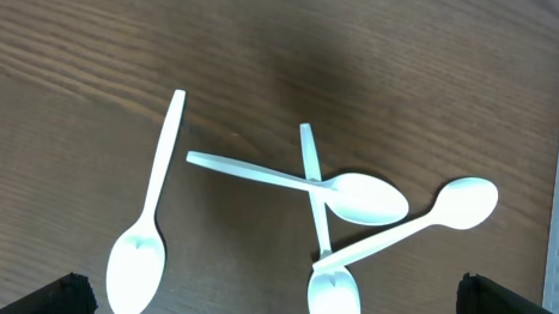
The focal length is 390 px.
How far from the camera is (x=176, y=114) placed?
0.991 ft

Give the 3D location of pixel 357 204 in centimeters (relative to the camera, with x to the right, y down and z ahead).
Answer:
(5.8, 3.5, 29.3)

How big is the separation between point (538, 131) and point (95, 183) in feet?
1.21

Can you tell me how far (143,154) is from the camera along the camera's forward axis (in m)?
0.29

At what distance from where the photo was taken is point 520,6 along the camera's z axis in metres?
0.38

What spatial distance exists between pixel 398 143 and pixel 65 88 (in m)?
0.27

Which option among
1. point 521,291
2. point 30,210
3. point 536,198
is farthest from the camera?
point 536,198

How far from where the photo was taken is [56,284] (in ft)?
0.27

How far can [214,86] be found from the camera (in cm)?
31.4

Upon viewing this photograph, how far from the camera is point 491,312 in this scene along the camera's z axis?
3.21 inches

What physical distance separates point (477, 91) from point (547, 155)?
80mm

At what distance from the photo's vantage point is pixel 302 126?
31.2cm

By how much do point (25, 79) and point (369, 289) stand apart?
1.003 ft

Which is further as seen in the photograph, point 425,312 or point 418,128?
point 418,128

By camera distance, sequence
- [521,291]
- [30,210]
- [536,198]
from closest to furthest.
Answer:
[30,210]
[521,291]
[536,198]

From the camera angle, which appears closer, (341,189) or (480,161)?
(341,189)

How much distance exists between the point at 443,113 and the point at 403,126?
1.55 inches

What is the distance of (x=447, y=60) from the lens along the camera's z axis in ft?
1.15

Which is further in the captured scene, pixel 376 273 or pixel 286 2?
pixel 286 2

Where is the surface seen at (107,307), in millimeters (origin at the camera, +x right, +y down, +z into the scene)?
(-117, 102, 258)

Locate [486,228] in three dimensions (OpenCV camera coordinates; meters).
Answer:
(0.164, 0.057, 0.310)

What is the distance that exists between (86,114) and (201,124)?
88 millimetres

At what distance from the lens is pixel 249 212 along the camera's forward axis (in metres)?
0.29
